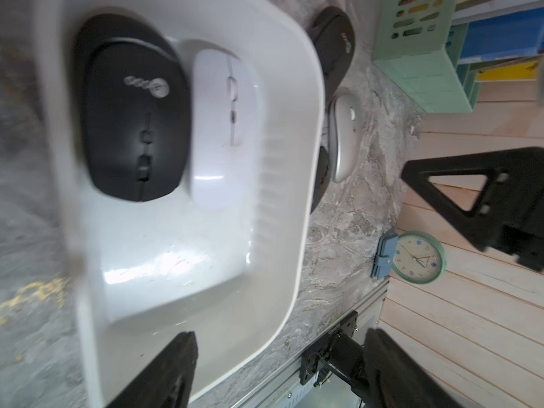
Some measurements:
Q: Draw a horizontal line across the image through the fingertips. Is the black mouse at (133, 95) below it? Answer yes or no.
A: no
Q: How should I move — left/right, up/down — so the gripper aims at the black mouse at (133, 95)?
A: left 7.9 cm, up 8.3 cm
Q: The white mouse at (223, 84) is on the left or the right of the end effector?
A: left
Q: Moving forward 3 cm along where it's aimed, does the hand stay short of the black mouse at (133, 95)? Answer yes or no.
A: yes
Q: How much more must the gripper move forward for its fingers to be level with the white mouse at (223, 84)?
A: about 12.1 cm
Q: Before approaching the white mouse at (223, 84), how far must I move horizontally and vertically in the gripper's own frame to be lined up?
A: left 4.0 cm, up 8.9 cm
